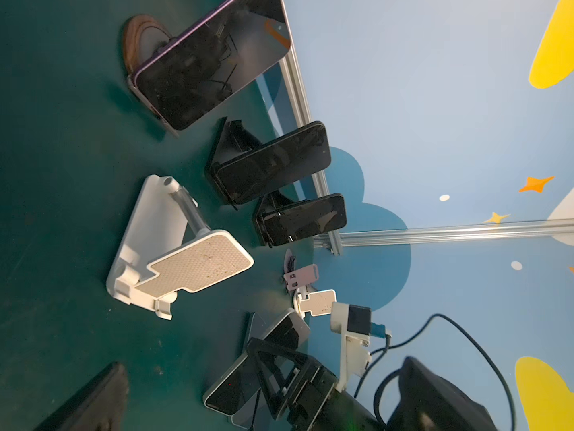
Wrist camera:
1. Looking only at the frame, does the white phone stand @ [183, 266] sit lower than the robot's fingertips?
no
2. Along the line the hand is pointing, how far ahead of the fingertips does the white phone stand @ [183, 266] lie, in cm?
10.5
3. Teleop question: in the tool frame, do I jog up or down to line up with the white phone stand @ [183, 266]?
down
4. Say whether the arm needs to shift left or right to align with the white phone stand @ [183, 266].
left
